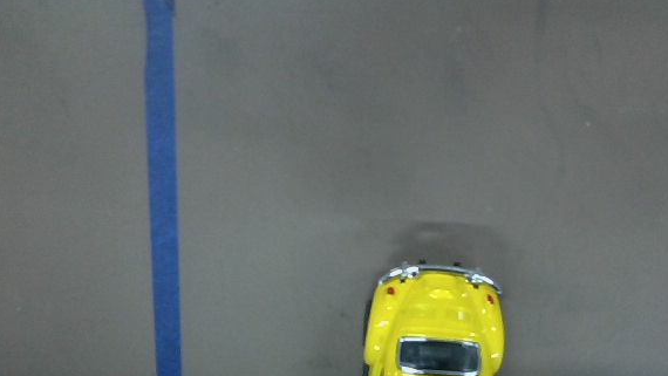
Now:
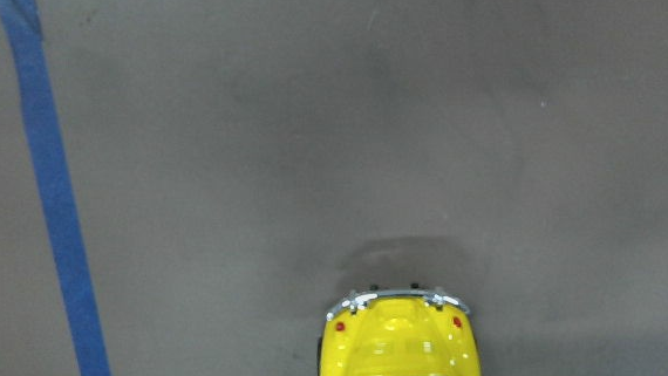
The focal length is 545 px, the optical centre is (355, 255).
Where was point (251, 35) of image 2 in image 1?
[351, 35]
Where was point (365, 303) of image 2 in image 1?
[413, 274]
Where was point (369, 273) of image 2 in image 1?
[418, 250]
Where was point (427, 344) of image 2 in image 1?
[463, 314]
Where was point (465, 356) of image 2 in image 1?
[494, 329]
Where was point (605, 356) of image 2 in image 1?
[609, 348]
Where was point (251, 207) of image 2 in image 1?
[326, 181]
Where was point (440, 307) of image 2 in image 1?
[477, 285]
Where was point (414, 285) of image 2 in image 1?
[456, 264]
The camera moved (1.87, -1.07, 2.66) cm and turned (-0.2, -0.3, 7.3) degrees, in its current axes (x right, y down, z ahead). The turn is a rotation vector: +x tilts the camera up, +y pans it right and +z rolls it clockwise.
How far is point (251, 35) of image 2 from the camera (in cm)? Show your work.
Same point in image 1: (351, 35)
Lens distortion: small
Corrected for the turn = (351, 35) rotated by (0.2, 0.3, -7.3) degrees = (326, 35)
Parallax in x = 326 - 251 = 75 px
Pixels from centre = 326 - 355 = -29 px
Depth = (focal length * move right - pixels from centre * move ahead) / parallax = (545 * 1.87 - (-29) * 2.66) / 75 = (1019.15 - (-77.14)) / 75 = 1096.29 / 75 = 14.6 cm
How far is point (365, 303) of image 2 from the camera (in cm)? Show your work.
Same point in image 1: (413, 274)
Lens distortion: small
Corrected for the turn = (413, 274) rotated by (0.2, 0.3, -7.3) degrees = (418, 264)
Parallax in x = 418 - 365 = 53 px
Pixels from centre = 418 - 355 = 63 px
Depth = (focal length * move right - pixels from centre * move ahead) / parallax = (545 * 1.87 - 63 * 2.66) / 53 = (1019.15 - 167.58) / 53 = 851.57 / 53 = 16.1 cm
